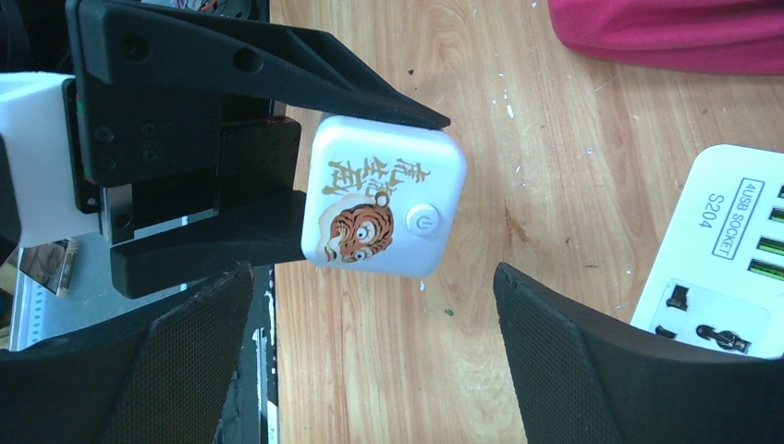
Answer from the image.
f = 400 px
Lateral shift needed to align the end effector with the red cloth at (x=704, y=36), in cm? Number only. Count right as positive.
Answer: +14.4
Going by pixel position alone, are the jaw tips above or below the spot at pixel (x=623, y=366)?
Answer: above
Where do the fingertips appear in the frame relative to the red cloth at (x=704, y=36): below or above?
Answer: below
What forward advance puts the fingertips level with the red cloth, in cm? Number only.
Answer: 9.3
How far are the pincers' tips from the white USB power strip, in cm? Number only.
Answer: 14.1
